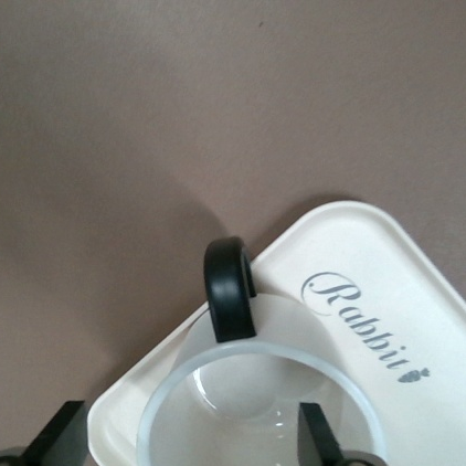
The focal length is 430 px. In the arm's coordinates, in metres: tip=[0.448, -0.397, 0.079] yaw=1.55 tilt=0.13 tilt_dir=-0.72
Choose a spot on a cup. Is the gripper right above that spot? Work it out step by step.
Cup: at (249, 443)
Spot straight below the gripper: (213, 349)
Offset right in the picture ~ 0.021 m
Offset up in the picture ~ -0.052 m
Picture right, in the arm's axes = (cos(yaw), sin(yaw)) = (cos(1.55), sin(1.55)) = (0.021, 1.000)
Picture up, in the arm's axes = (-sin(yaw), cos(yaw)) = (-1.000, 0.021)
Move = offset right * picture right + offset up * picture up = 0.021 * (0.021, 1.000) + (-0.052) * (-1.000, 0.021) = (0.052, 0.020) m
New position = tip + move = (0.448, -0.397) + (0.052, 0.020) = (0.500, -0.377) m
Distance to move = sqrt(0.052**2 + 0.020**2) = 0.056 m
Lined up (within 0.02 m)? 0.056 >= 0.02, so no
